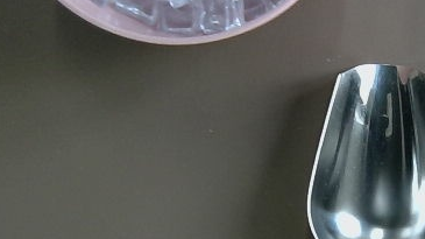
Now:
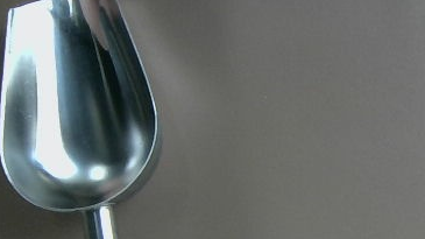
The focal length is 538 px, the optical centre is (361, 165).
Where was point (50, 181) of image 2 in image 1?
[341, 238]
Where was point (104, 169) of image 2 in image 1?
[382, 231]
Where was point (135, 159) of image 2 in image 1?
[412, 228]
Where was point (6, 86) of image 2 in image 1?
[322, 142]
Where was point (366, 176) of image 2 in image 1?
out of view
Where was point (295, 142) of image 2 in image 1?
out of view
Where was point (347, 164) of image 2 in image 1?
out of view
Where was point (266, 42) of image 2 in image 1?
out of view
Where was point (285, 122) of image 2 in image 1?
out of view
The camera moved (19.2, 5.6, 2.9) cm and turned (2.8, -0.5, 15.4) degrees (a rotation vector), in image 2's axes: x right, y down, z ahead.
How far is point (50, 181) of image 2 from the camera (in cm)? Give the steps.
In image 1: (341, 238)
Lens distortion: small
With the camera's turn undone = (341, 238) rotated by (-2.8, 0.5, -15.4) degrees = (369, 267)
Shift in x = 369 - 50 = 319 px
Pixels from centre = 369 - 361 = 8 px
Depth = (focal length × move right - pixels from centre × move ahead) / shift = (538 × 19.2 - 8 × 2.9) / 319 = (10329.6 - 23.2) / 319 = 10306.4 / 319 = 32.3 cm
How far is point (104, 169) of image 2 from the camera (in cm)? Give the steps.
In image 1: (382, 231)
Lens distortion: small
With the camera's turn undone = (382, 231) rotated by (-2.8, 0.5, -15.4) degrees = (407, 249)
Shift in x = 407 - 104 = 303 px
Pixels from centre = 407 - 361 = 46 px
Depth = (focal length × move right - pixels from centre × move ahead) / shift = (538 × 19.2 - 46 × 2.9) / 303 = (10329.6 - 133.4) / 303 = 10196.2 / 303 = 33.7 cm
